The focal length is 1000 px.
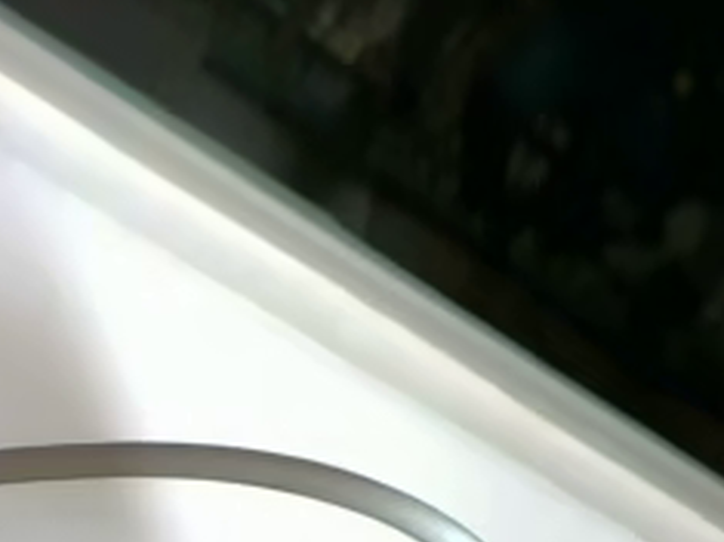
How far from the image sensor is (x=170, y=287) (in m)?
0.464

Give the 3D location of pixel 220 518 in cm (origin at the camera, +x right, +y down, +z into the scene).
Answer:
(-7.0, 12.7, 53.3)

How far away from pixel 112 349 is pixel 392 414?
131mm

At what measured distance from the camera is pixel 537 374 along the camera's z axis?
0.497 meters

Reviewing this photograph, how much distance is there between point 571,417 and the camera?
490 millimetres

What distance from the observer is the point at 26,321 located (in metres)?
0.487

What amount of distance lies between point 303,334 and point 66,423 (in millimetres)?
134

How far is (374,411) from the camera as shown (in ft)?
1.566

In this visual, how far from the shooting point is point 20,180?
0.450 meters

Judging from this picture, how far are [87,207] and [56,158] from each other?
23mm

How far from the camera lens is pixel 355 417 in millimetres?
481

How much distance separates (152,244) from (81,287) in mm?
42

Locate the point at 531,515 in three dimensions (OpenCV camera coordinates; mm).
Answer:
(85, 122, 492)

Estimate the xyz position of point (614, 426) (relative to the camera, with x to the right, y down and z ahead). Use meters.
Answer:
(0.131, 0.080, 0.504)

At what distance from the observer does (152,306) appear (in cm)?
47.0

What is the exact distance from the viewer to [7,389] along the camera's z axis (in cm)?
51.1
